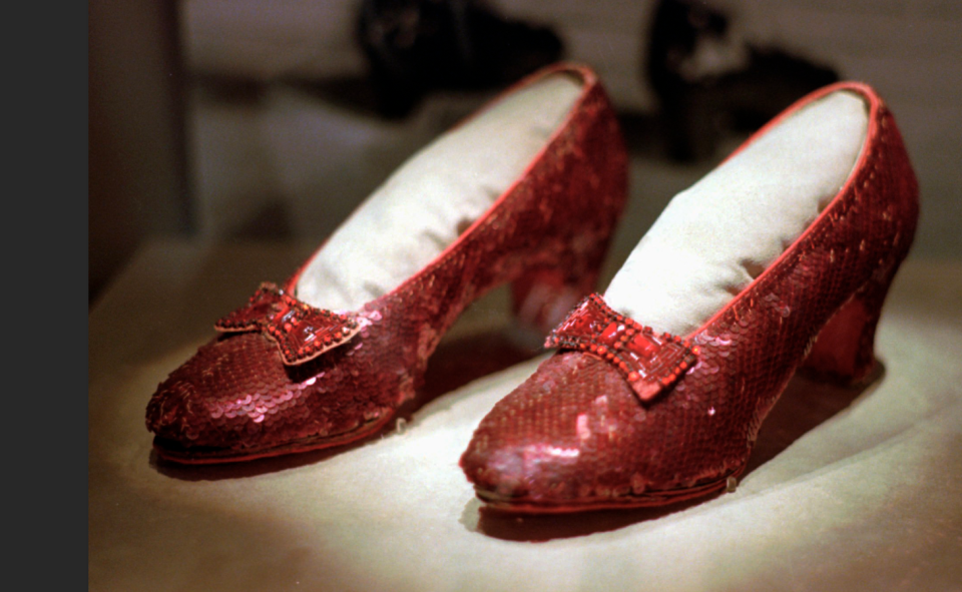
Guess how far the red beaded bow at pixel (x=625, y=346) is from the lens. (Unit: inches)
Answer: About 15.9 in.
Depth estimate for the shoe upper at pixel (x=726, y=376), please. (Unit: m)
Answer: That's 0.407 m.
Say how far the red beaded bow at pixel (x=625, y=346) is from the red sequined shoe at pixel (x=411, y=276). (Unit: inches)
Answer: Approximately 3.5 in.
